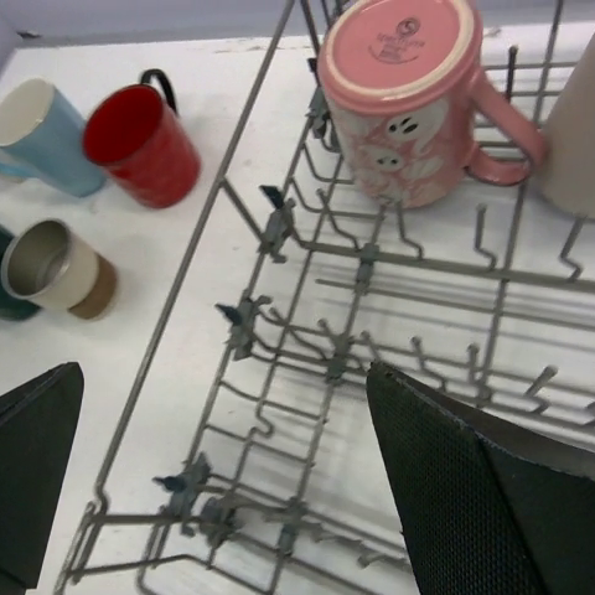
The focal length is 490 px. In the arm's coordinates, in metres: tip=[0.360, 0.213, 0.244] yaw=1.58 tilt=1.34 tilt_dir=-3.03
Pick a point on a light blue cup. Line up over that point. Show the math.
Light blue cup: pixel (35, 124)
Going straight down, the gripper lands at: (360, 457)
Gap right in the image ≈ -0.238 m
Gap up in the image ≈ 0.293 m
Image right, in the arm's axes = (cos(yaw), sin(yaw)) = (cos(1.58), sin(1.58)) = (-0.009, 1.000)
Image up, in the arm's axes = (-sin(yaw), cos(yaw)) = (-1.000, -0.009)
Move = gap right × image right + gap up × image up = -0.238 × (-0.009, 1.000) + 0.293 × (-1.000, -0.009) = (-0.291, -0.241) m
New position = tip + move = (0.360, 0.213) + (-0.291, -0.241) = (0.069, -0.028) m
Length of the move = √((-0.291)² + (-0.241)²) = 0.378 m
Lined up before the move (within 0.02 m)? 0.378 ≥ 0.02, so no
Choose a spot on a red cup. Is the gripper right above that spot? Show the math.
Red cup: pixel (134, 135)
Going straight down, the gripper lands at: (360, 457)
Gap right in the image ≈ -0.177 m
Gap up in the image ≈ 0.315 m
Image right, in the arm's axes = (cos(yaw), sin(yaw)) = (cos(1.58), sin(1.58)) = (-0.009, 1.000)
Image up, in the arm's axes = (-sin(yaw), cos(yaw)) = (-1.000, -0.009)
Move = gap right × image right + gap up × image up = -0.177 × (-0.009, 1.000) + 0.315 × (-1.000, -0.009) = (-0.313, -0.180) m
New position = tip + move = (0.360, 0.213) + (-0.313, -0.180) = (0.047, 0.033) m
Length of the move = √((-0.313)² + (-0.180)²) = 0.361 m
Lined up (within 0.02 m)? 0.361 ≥ 0.02, so no
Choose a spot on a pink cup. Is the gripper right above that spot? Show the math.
Pink cup: pixel (404, 81)
Going straight down, the gripper lands at: (360, 457)
Gap right in the image ≈ 0.072 m
Gap up in the image ≈ 0.164 m
Image right, in the arm's axes = (cos(yaw), sin(yaw)) = (cos(1.58), sin(1.58)) = (-0.009, 1.000)
Image up, in the arm's axes = (-sin(yaw), cos(yaw)) = (-1.000, -0.009)
Move = gap right × image right + gap up × image up = 0.072 × (-0.009, 1.000) + 0.164 × (-1.000, -0.009) = (-0.165, 0.071) m
New position = tip + move = (0.360, 0.213) + (-0.165, 0.071) = (0.195, 0.284) m
Length of the move = √((-0.165)² + 0.071²) = 0.180 m
Lined up (within 0.02 m)? 0.180 ≥ 0.02, so no
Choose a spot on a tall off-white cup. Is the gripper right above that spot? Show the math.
Tall off-white cup: pixel (575, 176)
Going straight down, the gripper lands at: (360, 457)
Gap right in the image ≈ 0.152 m
Gap up in the image ≈ 0.137 m
Image right, in the arm's axes = (cos(yaw), sin(yaw)) = (cos(1.58), sin(1.58)) = (-0.009, 1.000)
Image up, in the arm's axes = (-sin(yaw), cos(yaw)) = (-1.000, -0.009)
Move = gap right × image right + gap up × image up = 0.152 × (-0.009, 1.000) + 0.137 × (-1.000, -0.009) = (-0.138, 0.151) m
New position = tip + move = (0.360, 0.213) + (-0.138, 0.151) = (0.222, 0.364) m
Length of the move = √((-0.138)² + 0.151²) = 0.205 m
Lined up (within 0.02 m)? 0.205 ≥ 0.02, so no
